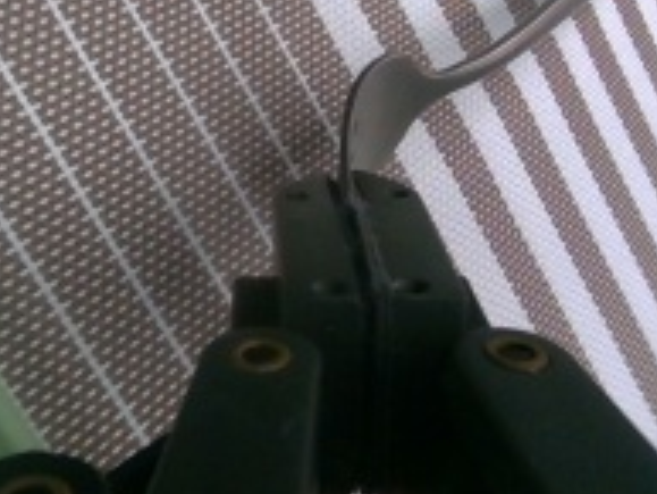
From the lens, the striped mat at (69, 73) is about 4.5 inches away.
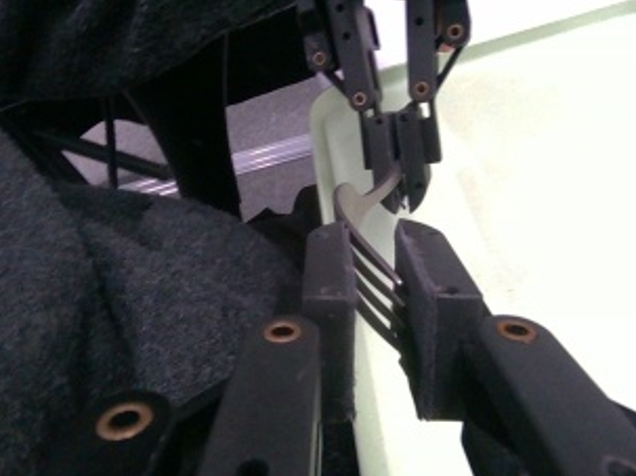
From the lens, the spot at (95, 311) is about 8.7 inches away.
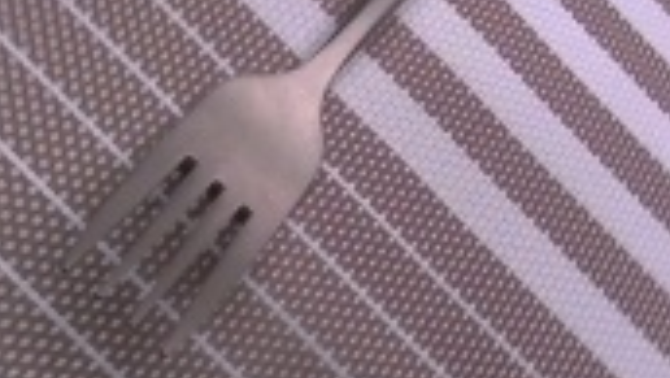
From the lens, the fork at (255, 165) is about 5.5 inches away.
